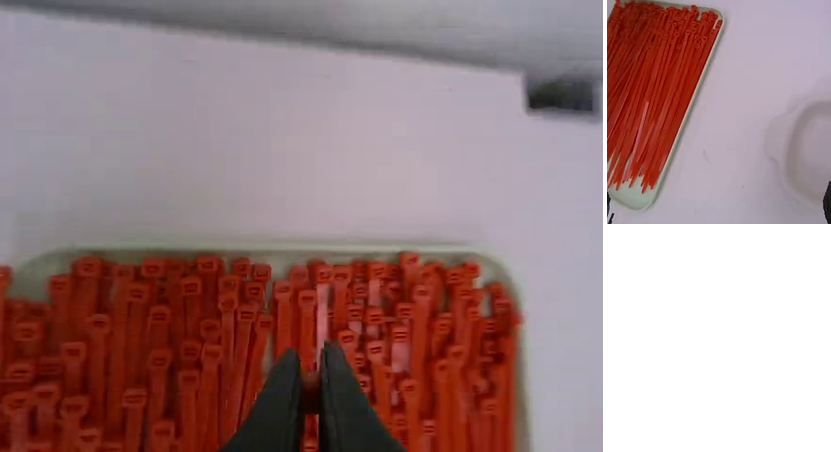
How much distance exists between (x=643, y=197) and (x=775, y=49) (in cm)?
32.4

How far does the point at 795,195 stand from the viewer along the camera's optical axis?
0.27 m

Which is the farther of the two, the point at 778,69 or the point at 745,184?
the point at 778,69

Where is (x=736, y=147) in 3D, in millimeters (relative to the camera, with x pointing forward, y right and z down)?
(348, 27, 54)

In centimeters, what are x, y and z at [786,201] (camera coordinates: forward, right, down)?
(31.0, 9.2, 12.2)

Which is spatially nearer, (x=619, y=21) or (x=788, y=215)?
(x=788, y=215)

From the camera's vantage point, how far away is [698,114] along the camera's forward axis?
0.38 meters

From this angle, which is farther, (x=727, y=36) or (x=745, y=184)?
(x=727, y=36)

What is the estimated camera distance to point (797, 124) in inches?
11.85

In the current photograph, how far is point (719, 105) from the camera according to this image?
37.5cm

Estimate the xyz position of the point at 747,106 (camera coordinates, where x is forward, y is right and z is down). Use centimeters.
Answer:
(36.1, 4.6, -0.9)

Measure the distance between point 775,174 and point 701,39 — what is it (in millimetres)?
259

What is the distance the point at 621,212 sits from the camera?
36.6 centimetres

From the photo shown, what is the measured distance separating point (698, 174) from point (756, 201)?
0.09 metres

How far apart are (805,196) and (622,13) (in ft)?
1.60

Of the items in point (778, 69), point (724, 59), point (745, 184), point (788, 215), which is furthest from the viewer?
point (724, 59)

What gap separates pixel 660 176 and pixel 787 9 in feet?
1.16

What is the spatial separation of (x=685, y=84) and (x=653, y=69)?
0.236ft

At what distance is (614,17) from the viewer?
48.1 cm

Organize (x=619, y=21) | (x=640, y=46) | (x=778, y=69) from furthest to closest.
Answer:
(x=619, y=21) → (x=640, y=46) → (x=778, y=69)

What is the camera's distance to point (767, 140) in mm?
298

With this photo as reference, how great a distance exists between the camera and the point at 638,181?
369 millimetres

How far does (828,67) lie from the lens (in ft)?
1.13
